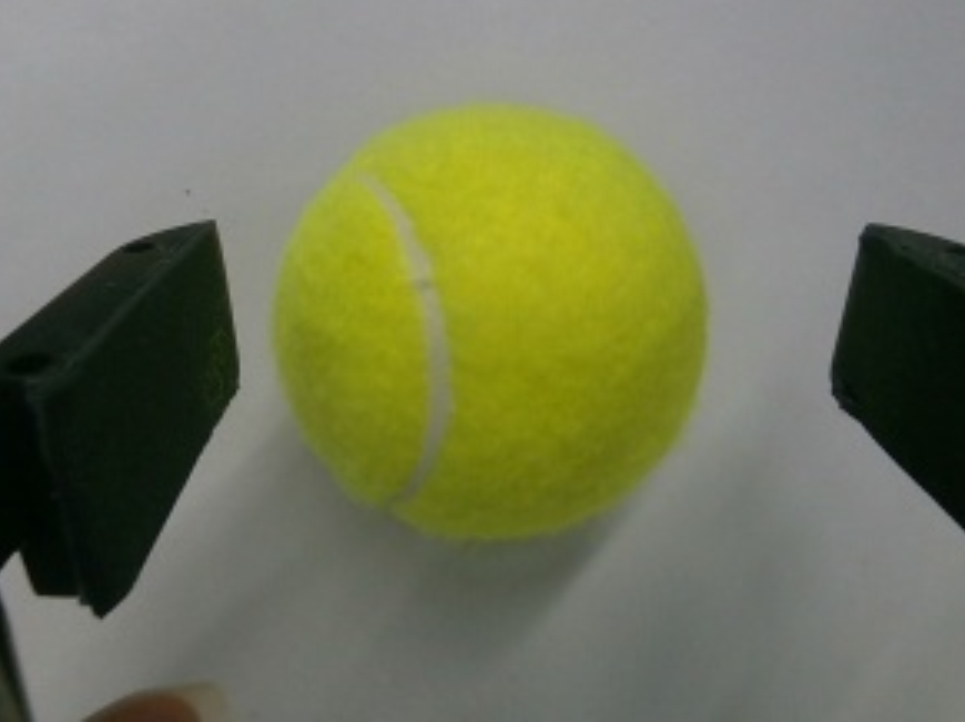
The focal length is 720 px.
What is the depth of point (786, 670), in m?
0.13
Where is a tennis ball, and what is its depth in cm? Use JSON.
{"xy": [490, 294], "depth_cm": 8.4}
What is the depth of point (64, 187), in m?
0.15
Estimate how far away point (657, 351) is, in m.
0.09
